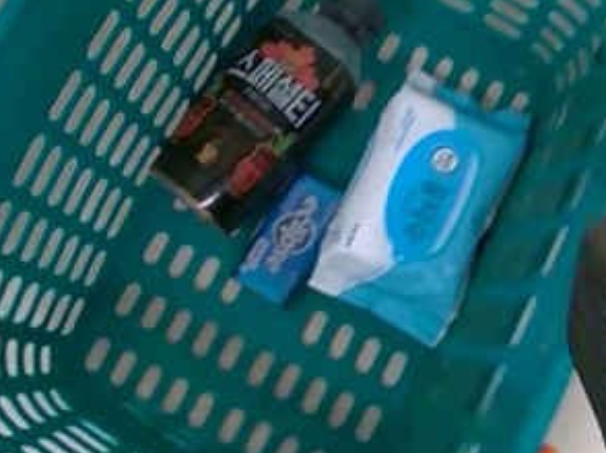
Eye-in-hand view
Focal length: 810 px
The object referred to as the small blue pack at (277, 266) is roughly 75 mm long.
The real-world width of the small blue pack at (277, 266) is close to 36 mm.
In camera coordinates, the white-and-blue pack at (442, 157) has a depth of 464 mm.
